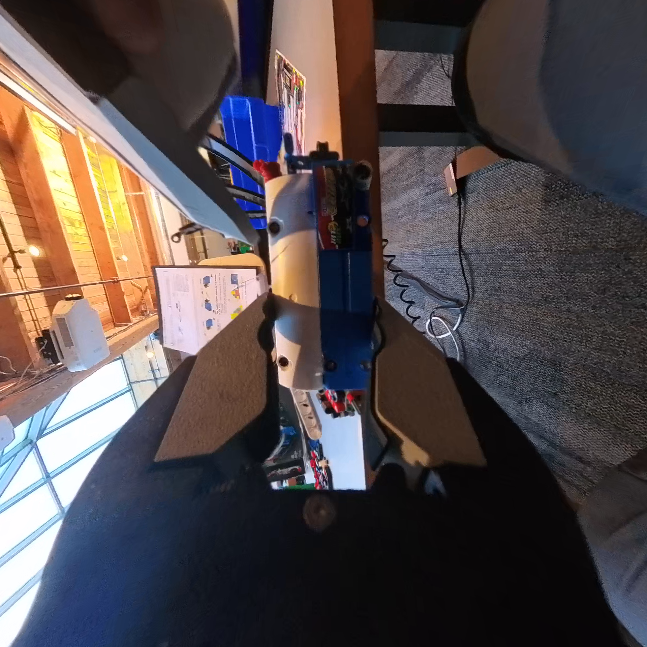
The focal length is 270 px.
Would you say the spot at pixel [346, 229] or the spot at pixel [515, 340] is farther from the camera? spot at pixel [515, 340]
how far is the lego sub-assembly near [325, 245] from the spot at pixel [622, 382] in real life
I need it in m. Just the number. 0.846
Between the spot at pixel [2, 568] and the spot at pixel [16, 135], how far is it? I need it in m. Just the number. 6.655
